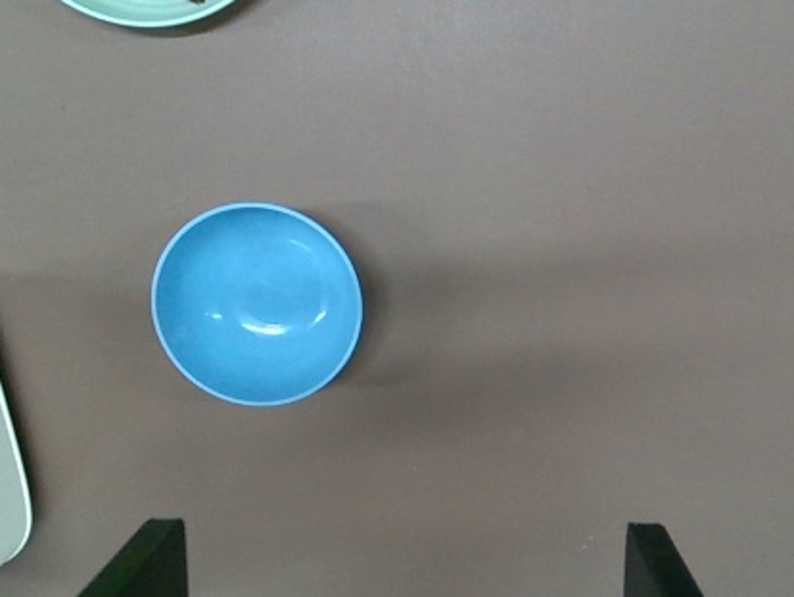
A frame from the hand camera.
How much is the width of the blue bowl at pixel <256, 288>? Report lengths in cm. 13.3 centimetres
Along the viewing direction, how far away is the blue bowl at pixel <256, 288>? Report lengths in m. 0.507 metres
